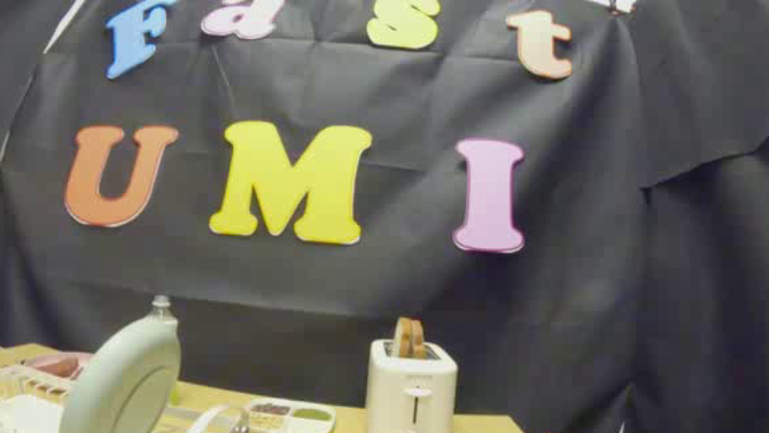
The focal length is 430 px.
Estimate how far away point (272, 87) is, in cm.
89.2
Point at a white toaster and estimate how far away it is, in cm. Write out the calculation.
Location: (413, 384)
Opposite edges: (367, 395), (454, 402)
Size in pixels = sqrt((454 - 367)^2 + (402 - 395)^2) = 87 px
Real size ≈ 12.3 cm
Depth = focal length * real size / size in pixels = 430 * 12.3 / 87 = 60.8 cm
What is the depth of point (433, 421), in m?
0.583
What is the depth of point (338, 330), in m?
0.901
